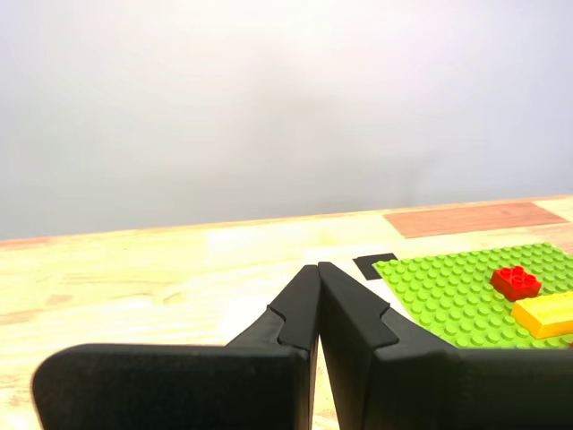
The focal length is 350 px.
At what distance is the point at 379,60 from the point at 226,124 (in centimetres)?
46.2

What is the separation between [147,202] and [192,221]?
13.9cm

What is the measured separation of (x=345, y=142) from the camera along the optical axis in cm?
106.3

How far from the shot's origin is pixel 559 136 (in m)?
1.195

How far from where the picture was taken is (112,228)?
3.333 feet

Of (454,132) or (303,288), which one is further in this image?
(454,132)

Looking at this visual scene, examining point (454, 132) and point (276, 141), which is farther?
point (454, 132)

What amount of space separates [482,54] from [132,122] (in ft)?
3.308

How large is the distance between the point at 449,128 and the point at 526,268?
0.804 meters

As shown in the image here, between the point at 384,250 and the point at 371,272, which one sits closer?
the point at 371,272

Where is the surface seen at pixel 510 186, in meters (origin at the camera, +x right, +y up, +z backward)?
(0.814, 0.098, -1.253)

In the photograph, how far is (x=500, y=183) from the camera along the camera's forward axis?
1.238 metres

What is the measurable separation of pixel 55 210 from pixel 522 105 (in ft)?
4.741

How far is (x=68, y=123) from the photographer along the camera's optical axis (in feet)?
2.885

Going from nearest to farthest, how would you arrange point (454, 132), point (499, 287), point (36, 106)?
point (499, 287), point (36, 106), point (454, 132)

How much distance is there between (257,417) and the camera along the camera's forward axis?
0.037m

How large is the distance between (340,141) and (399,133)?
191 millimetres

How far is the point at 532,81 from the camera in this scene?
3.569 feet

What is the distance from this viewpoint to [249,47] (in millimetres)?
896

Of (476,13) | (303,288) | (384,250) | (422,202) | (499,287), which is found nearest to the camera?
(303,288)

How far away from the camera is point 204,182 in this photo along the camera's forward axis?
3.356ft

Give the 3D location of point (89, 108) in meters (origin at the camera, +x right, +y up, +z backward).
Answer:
(-0.487, 0.264, -0.874)

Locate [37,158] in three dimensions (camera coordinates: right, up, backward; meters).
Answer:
(-0.636, 0.145, -0.899)
